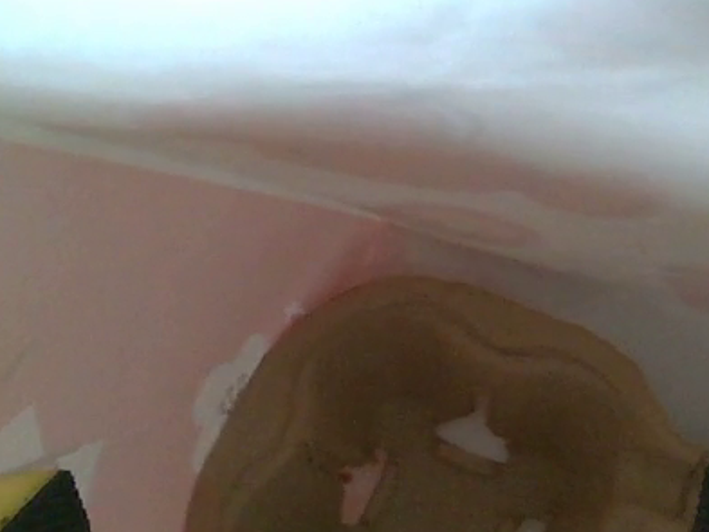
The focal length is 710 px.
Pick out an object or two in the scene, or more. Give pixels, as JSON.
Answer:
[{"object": "brown pulp cup carrier", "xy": [433, 504]}, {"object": "pink-white inner walls", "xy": [73, 305]}]

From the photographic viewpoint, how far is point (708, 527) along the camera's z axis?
0.09m

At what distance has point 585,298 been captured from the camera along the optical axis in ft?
0.68

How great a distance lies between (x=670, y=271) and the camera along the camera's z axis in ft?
0.66

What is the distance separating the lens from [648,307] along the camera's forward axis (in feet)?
0.66
